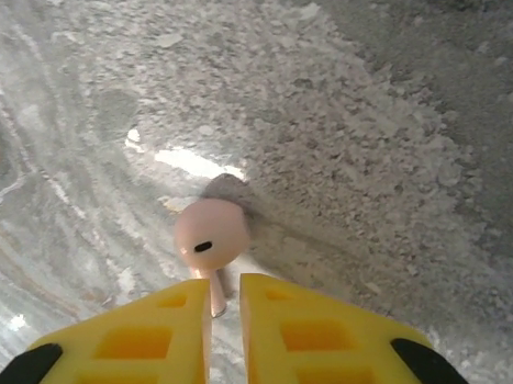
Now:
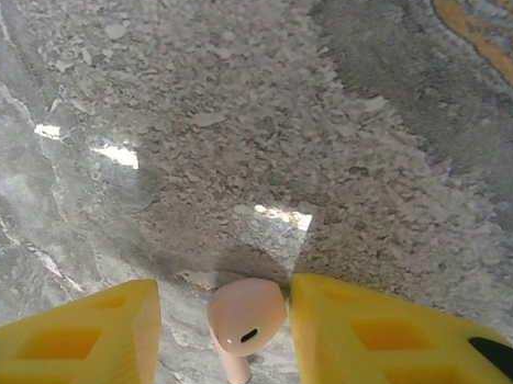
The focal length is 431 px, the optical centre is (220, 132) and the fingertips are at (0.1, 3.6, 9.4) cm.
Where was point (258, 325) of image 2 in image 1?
[215, 240]
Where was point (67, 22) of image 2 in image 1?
out of view
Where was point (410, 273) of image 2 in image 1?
[368, 197]
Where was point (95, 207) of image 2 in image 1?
[89, 134]
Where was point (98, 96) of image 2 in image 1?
[84, 26]
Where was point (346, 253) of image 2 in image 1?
[303, 175]
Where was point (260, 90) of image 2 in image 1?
[208, 7]
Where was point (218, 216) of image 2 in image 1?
[186, 138]
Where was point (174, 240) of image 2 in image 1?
[152, 165]
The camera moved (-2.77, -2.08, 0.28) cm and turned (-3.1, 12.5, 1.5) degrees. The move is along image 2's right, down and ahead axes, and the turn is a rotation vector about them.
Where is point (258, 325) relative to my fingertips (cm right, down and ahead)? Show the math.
In image 1: (215, 240)
Lens distortion: small
Without the rotation = (215, 240) rotated by (3.1, -12.5, -1.5) degrees = (122, 219)
Shift in x = 122 - 258 = -136 px
Pixels from centre = 122 - 220 = -98 px
Depth = (focal length × move right - pixels from centre × move ahead) / shift = (431 × (-2.77) - (-98) × 0.28) / (-136) = (-1193.87 - (-27.44)) / (-136) = -1166.43 / (-136) = 8.6 cm
Right of the camera = (x - centre x) × depth / focal length = (258 - 220) × 8.6 / 431 = 0.8 cm
Down from the camera = (y - centre y) × depth / focal length = (325 - 132) × 8.6 / 431 = 3.9 cm
From the fingertips = (right, down, depth) - fingertips = (0.8, 3.9, 8.6) - (0.1, 3.6, 9.4) = (0.7, 0.3, -0.8) cm
Between the fingers? yes
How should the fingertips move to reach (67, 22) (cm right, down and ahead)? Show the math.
In image 1: out of view, so can't triangulate
Depth ≈ 7.8 cm
Right of the camera = (x - centre x) × depth / focal length = (67 - 220) × 7.8 / 431 = -2.8 cm
Down from the camera = (y - centre y) × depth / focal length = (22 - 132) × 7.8 / 431 = -2.0 cm
From the fingertips = (right, down, depth) - fingertips = (-2.8, -2.0, 7.8) - (0.1, 3.6, 9.4) = (-2.9, -5.6, -1.6) cm
Between the fingers? no
